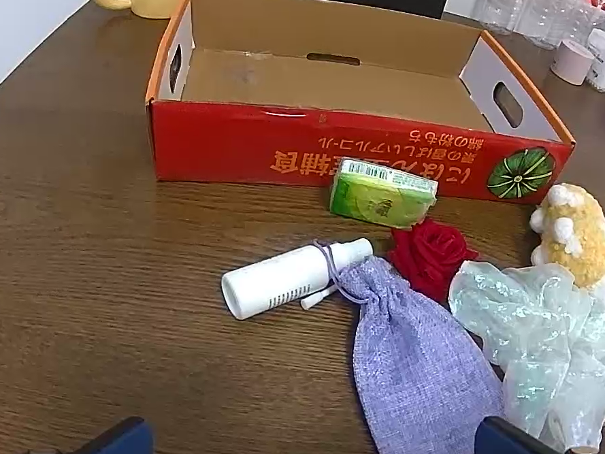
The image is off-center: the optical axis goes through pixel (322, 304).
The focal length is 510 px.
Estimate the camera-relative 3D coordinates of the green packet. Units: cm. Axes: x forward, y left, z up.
[33.2, -4.2, 6.8]
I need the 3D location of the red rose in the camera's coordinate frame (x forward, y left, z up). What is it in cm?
[31.1, -6.9, 2.8]
